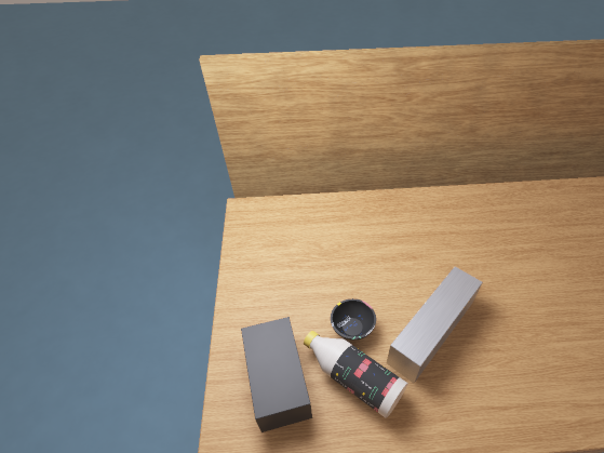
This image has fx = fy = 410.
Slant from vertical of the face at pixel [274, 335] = 90 deg
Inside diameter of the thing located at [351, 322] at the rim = 8 cm
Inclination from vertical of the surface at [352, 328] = 89 deg
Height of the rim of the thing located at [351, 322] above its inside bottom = 3 cm
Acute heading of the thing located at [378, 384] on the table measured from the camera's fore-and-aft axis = 46 deg
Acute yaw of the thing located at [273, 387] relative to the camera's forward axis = 9 deg
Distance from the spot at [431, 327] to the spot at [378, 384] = 14 cm
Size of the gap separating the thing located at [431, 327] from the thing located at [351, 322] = 5 cm
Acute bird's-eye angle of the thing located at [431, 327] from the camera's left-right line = 47 deg
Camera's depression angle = 46 deg
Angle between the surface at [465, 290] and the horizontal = 0 deg
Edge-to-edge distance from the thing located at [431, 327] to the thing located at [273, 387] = 15 cm
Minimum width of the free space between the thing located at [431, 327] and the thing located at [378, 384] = 2 cm
